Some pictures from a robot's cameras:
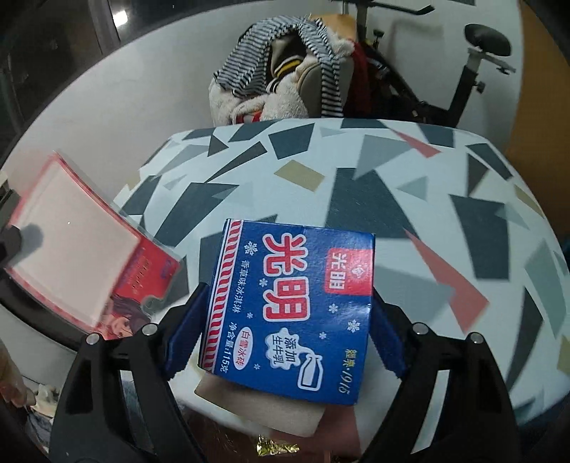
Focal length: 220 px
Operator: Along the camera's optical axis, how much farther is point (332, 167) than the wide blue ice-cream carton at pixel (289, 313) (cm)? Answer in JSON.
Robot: {"answer_cm": 25.1}
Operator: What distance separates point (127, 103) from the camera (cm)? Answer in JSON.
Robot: {"answer_cm": 71.2}
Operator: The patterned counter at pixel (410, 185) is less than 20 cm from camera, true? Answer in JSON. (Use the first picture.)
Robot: {"answer": false}
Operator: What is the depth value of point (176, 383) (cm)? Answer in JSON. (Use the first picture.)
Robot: {"answer_cm": 16.8}
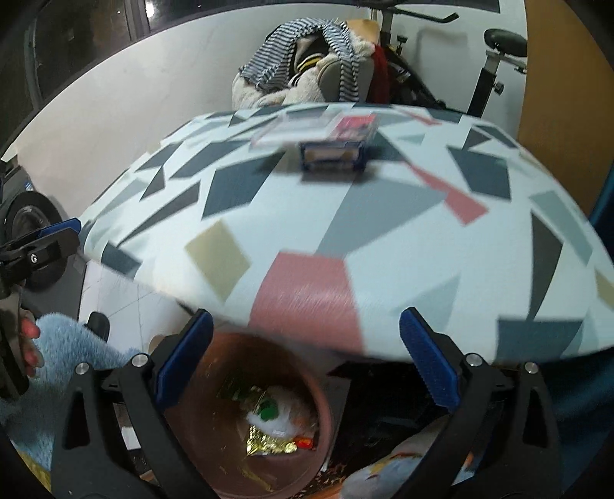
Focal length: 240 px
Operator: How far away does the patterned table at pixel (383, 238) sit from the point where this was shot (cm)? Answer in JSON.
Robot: {"answer_cm": 19.2}
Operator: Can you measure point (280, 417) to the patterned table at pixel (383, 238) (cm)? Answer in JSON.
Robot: {"answer_cm": 39.2}
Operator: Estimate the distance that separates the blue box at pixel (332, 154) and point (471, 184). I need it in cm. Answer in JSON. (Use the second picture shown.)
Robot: {"answer_cm": 17.6}
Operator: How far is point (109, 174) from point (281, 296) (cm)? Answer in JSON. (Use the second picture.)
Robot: {"answer_cm": 131.8}
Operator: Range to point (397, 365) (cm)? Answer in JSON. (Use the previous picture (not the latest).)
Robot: {"answer_cm": 6.2}
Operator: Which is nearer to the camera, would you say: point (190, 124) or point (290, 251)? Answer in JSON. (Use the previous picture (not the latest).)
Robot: {"answer": "point (290, 251)"}
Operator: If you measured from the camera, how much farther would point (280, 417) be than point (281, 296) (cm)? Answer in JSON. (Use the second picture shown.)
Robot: {"answer_cm": 19.4}
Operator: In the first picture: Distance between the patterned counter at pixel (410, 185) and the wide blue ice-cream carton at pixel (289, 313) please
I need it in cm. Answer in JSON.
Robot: {"answer_cm": 28.3}
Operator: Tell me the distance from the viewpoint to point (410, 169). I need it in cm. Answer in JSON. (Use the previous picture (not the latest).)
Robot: {"answer_cm": 30.4}
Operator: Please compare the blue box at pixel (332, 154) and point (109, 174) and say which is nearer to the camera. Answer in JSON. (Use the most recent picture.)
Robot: {"answer": "blue box at pixel (332, 154)"}
